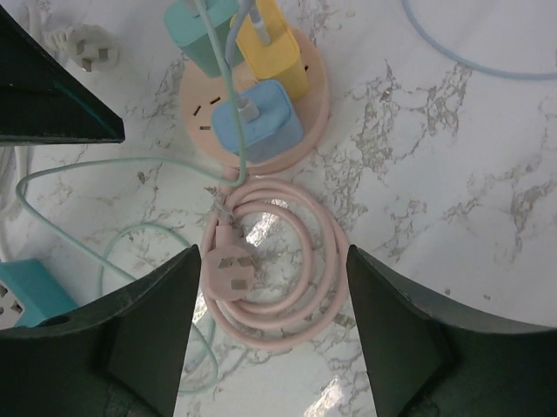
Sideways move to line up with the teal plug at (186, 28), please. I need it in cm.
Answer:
4.7 centimeters to the left, approximately.
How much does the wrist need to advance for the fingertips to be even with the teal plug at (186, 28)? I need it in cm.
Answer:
11.6 centimeters in the pointing direction.
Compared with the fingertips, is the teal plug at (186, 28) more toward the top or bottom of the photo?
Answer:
The teal plug at (186, 28) is nearer the top of the photo than the fingertips.
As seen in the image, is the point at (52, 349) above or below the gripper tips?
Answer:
The point at (52, 349) appears below the gripper tips in the image.
